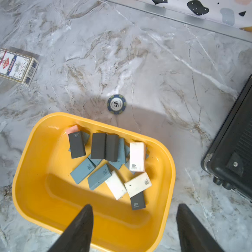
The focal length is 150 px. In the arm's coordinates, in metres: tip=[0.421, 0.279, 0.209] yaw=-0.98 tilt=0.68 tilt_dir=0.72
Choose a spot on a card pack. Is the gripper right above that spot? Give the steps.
Card pack: pixel (14, 67)
Spot straight below the gripper: (145, 181)
Gap right in the image ~ -0.287 m
Gap up in the image ~ 0.218 m
Image right, in the arm's axes = (cos(yaw), sin(yaw)) = (cos(-0.98), sin(-0.98)) = (0.557, -0.830)
Image up, in the arm's axes = (-sin(yaw), cos(yaw)) = (0.830, 0.557)
Move = gap right * image right + gap up * image up = -0.287 * (0.557, -0.830) + 0.218 * (0.830, 0.557) = (0.021, 0.360) m
Goal = tip + move = (0.421, 0.279) + (0.021, 0.360) = (0.442, 0.639) m
Distance to move = sqrt(0.021**2 + 0.360**2) = 0.361 m
Lined up (within 0.02 m)? 0.361 >= 0.02, so no
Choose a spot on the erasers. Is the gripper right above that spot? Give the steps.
Erasers: pixel (98, 146)
Spot straight below the gripper: (145, 181)
Gap right in the image ~ -0.084 m
Gap up in the image ~ 0.056 m
Image right, in the arm's axes = (cos(yaw), sin(yaw)) = (cos(-0.98), sin(-0.98)) = (0.557, -0.830)
Image up, in the arm's axes = (-sin(yaw), cos(yaw)) = (0.830, 0.557)
Move = gap right * image right + gap up * image up = -0.084 * (0.557, -0.830) + 0.056 * (0.830, 0.557) = (0.000, 0.101) m
Goal = tip + move = (0.421, 0.279) + (0.000, 0.101) = (0.421, 0.380) m
Distance to move = sqrt(0.000**2 + 0.101**2) = 0.101 m
Lined up (within 0.02 m)? 0.101 >= 0.02, so no
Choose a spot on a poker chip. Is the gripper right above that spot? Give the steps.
Poker chip: pixel (116, 103)
Spot straight below the gripper: (145, 181)
Gap right in the image ~ -0.062 m
Gap up in the image ~ 0.141 m
Image right, in the arm's axes = (cos(yaw), sin(yaw)) = (cos(-0.98), sin(-0.98)) = (0.557, -0.830)
Image up, in the arm's axes = (-sin(yaw), cos(yaw)) = (0.830, 0.557)
Move = gap right * image right + gap up * image up = -0.062 * (0.557, -0.830) + 0.141 * (0.830, 0.557) = (0.082, 0.130) m
Goal = tip + move = (0.421, 0.279) + (0.082, 0.130) = (0.503, 0.409) m
Distance to move = sqrt(0.082**2 + 0.130**2) = 0.154 m
Lined up (within 0.02 m)? 0.154 >= 0.02, so no
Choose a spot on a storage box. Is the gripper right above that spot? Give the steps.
Storage box: pixel (38, 197)
Spot straight below the gripper: (145, 181)
Gap right in the image ~ -0.190 m
Gap up in the image ~ -0.029 m
Image right, in the arm's axes = (cos(yaw), sin(yaw)) = (cos(-0.98), sin(-0.98)) = (0.557, -0.830)
Image up, in the arm's axes = (-sin(yaw), cos(yaw)) = (0.830, 0.557)
Move = gap right * image right + gap up * image up = -0.190 * (0.557, -0.830) + (-0.029) * (0.830, 0.557) = (-0.130, 0.142) m
Goal = tip + move = (0.421, 0.279) + (-0.130, 0.142) = (0.291, 0.421) m
Distance to move = sqrt((-0.130)**2 + 0.142**2) = 0.193 m
Lined up (within 0.02 m)? 0.193 >= 0.02, so no
